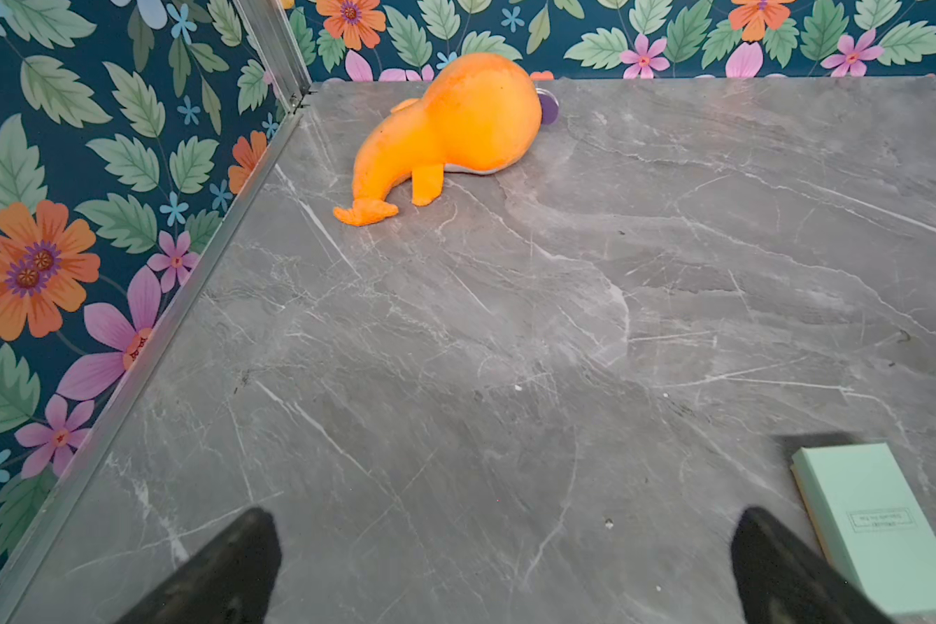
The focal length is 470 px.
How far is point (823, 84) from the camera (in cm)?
54.9
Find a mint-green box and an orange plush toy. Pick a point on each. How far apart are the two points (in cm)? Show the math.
Mint-green box: at (882, 549), depth ≈ 25.3 cm
Orange plush toy: at (467, 129), depth ≈ 44.2 cm
Difference in the image plane ≈ 35.5 cm
Depth difference = 44.2 - 25.3 = 18.9 cm
Total distance = √(difference in the image plane² + depth difference²) = √(35.5² + 18.9²) = 40.2 cm
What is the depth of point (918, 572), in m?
0.246
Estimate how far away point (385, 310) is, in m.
0.402
